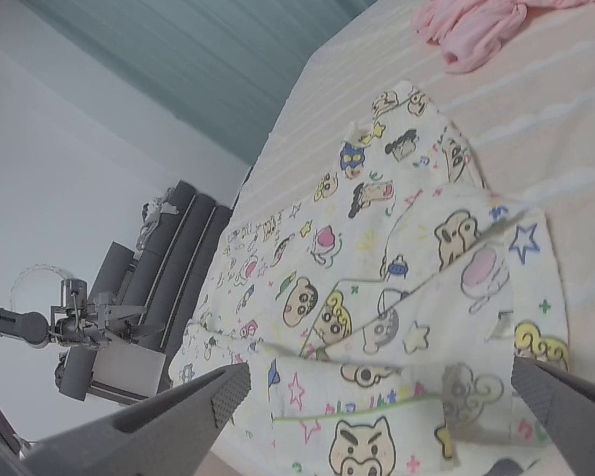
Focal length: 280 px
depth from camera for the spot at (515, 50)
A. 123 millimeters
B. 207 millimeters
B.
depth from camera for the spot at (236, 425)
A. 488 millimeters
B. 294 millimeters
B.
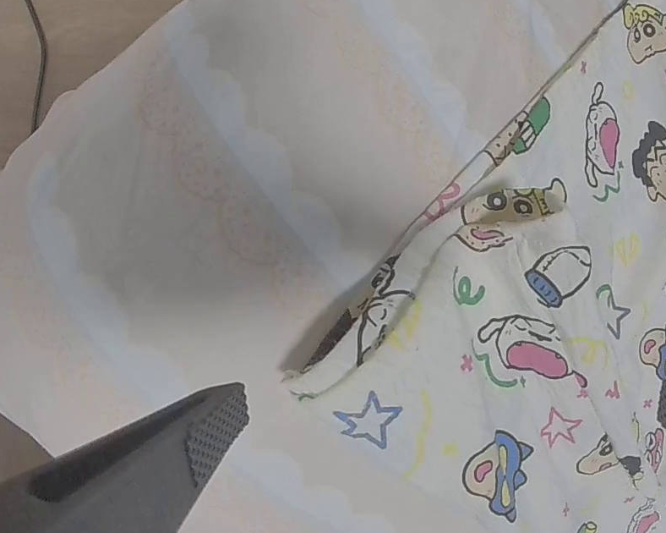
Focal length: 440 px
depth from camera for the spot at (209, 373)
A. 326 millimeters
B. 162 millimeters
B.
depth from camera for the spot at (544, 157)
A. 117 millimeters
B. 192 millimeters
B.
